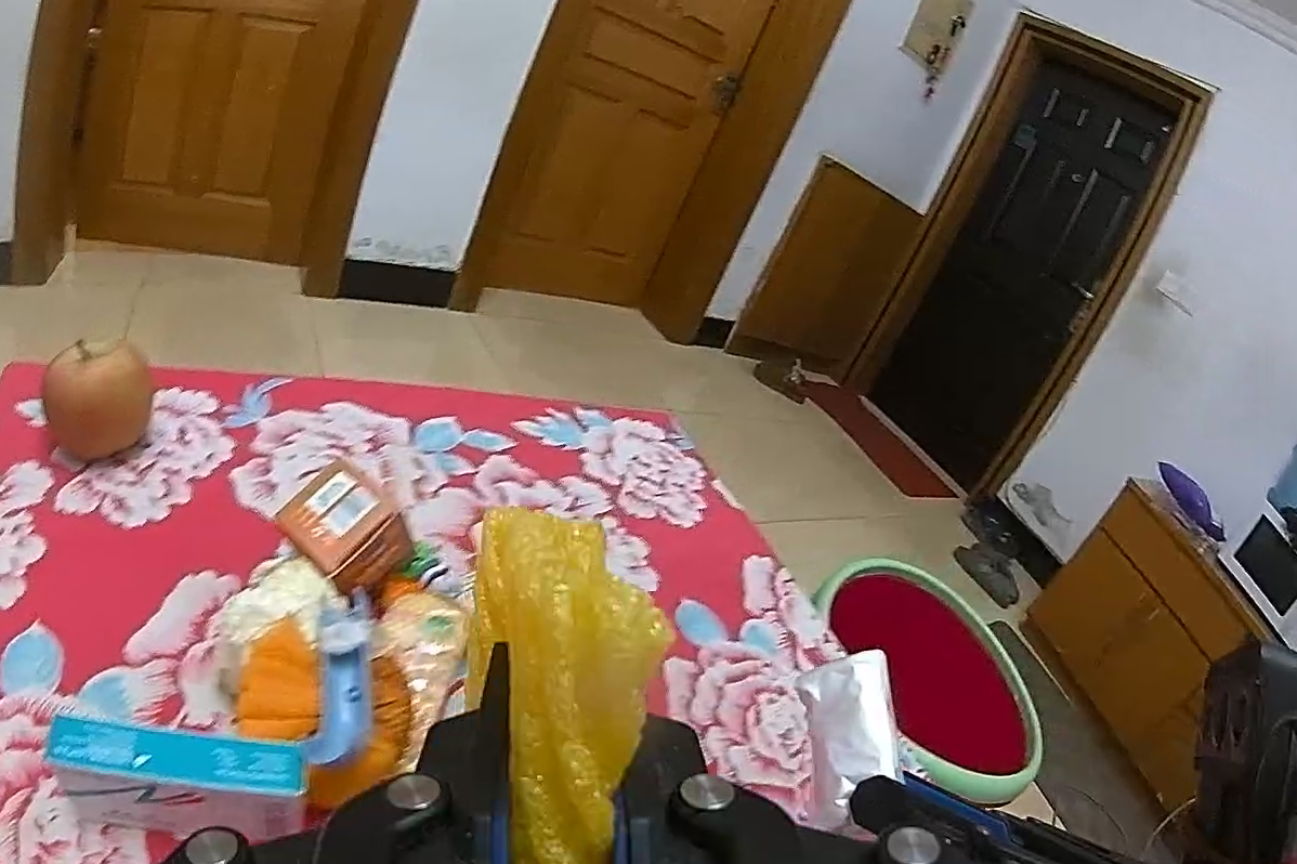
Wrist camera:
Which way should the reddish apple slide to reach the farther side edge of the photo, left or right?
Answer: Right.
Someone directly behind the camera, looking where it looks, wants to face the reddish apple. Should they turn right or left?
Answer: Left.
